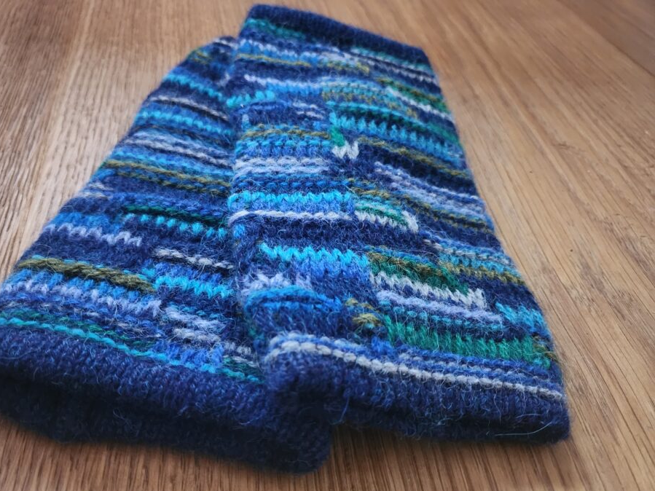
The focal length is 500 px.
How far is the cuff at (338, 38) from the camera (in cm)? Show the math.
Edges: (248, 13), (426, 56)
Actual size ≈ 8.8 cm
Size in the image = √((426 − 248)² + (56 − 13)²) = 183 px
Distance = focal length × actual size ÷ size in the image = 500 × 8.8 ÷ 183 = 24.0 cm
